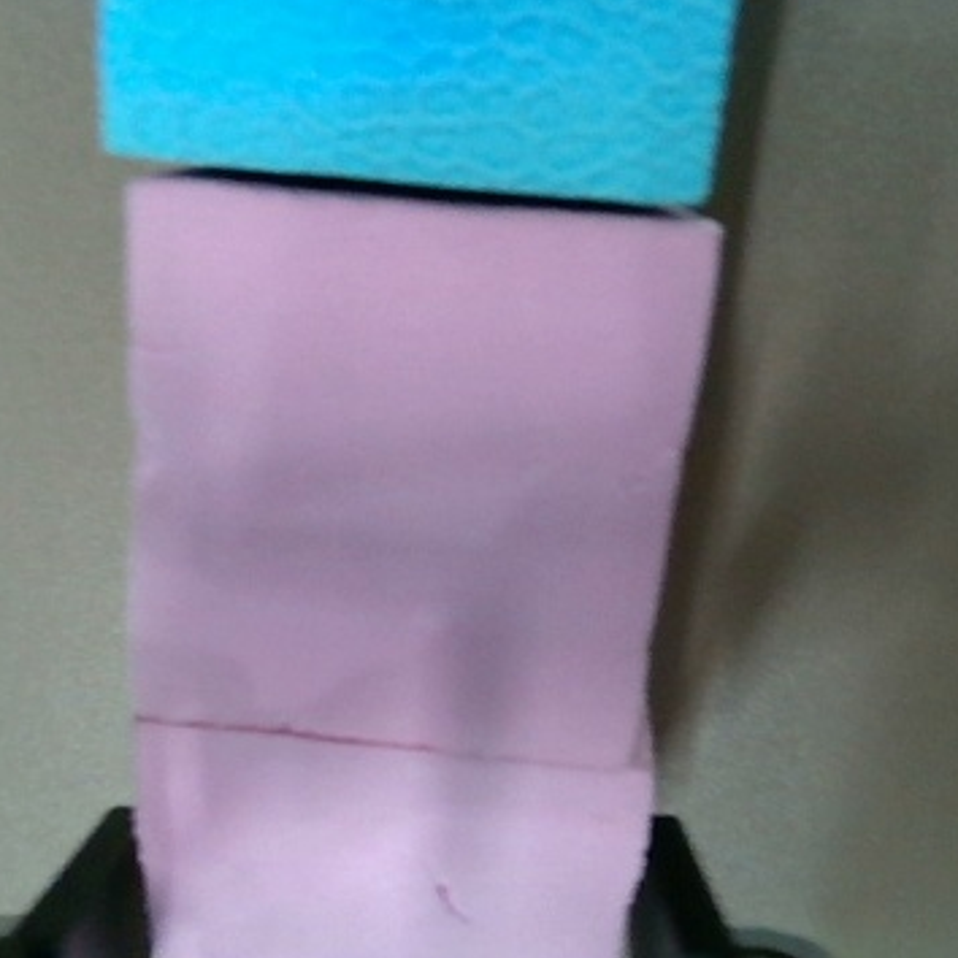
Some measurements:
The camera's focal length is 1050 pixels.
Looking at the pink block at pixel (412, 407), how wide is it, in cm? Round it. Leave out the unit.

6

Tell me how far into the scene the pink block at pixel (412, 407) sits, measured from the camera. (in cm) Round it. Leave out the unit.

11

